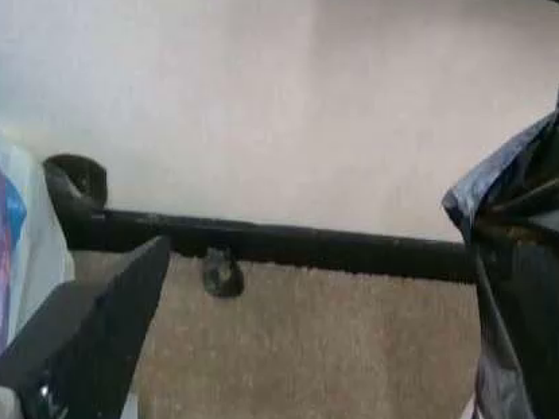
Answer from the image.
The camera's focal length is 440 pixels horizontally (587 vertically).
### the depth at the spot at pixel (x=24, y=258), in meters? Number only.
0.382

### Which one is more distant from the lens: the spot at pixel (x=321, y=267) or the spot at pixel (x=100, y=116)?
spot at pixel (x=321, y=267)

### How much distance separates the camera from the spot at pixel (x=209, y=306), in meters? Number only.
0.515

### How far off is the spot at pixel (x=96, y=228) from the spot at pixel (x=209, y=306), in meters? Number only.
0.149

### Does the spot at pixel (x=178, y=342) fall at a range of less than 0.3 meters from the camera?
Nope

